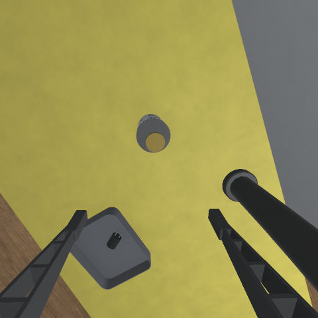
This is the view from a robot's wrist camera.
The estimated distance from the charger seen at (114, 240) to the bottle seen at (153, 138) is 0.372 metres.
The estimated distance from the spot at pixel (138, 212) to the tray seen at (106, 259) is 0.183 metres.
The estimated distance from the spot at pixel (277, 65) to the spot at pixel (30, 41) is 0.790 metres.
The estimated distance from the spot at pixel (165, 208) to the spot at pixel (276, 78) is 0.659 metres.
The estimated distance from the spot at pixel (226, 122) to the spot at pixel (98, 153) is 0.336 metres.
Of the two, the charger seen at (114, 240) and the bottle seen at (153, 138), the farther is the charger.
